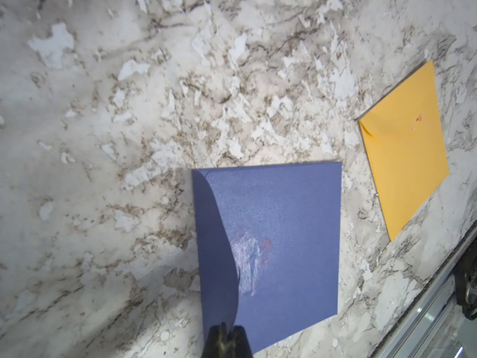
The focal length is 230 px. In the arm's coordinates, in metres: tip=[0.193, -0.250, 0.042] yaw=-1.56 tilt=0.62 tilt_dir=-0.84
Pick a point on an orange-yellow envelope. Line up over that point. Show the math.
Orange-yellow envelope: pixel (401, 123)
Where the gripper would land: (194, 301)
Gap right in the picture ≈ 0.183 m
Gap up in the picture ≈ 0.106 m
Picture right, in the arm's axes = (cos(yaw), sin(yaw)) = (cos(-1.56), sin(-1.56)) = (0.011, -1.000)
Picture up, in the arm's axes = (-sin(yaw), cos(yaw)) = (1.000, 0.011)
Move = gap right × picture right + gap up × picture up = 0.183 × (0.011, -1.000) + 0.106 × (1.000, 0.011) = (0.108, -0.182) m
Goal = tip + move = (0.193, -0.250) + (0.108, -0.182) = (0.301, -0.432) m
Distance to move = √(0.108² + (-0.182)²) = 0.212 m
Lined up already (within 0.02 m)? 0.212 ≥ 0.02, so no
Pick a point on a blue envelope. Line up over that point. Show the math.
Blue envelope: pixel (267, 210)
Where the gripper would land: (194, 301)
Gap right in the picture ≈ 0.045 m
Gap up in the picture ≈ 0.044 m
Picture right, in the arm's axes = (cos(yaw), sin(yaw)) = (cos(-1.56), sin(-1.56)) = (0.011, -1.000)
Picture up, in the arm's axes = (-sin(yaw), cos(yaw)) = (1.000, 0.011)
Move = gap right × picture right + gap up × picture up = 0.045 × (0.011, -1.000) + 0.044 × (1.000, 0.011) = (0.044, -0.045) m
Goal = tip + move = (0.193, -0.250) + (0.044, -0.045) = (0.237, -0.295) m
Distance to move = √(0.044² + (-0.045)²) = 0.063 m
Lined up already (within 0.02 m)? 0.063 ≥ 0.02, so no
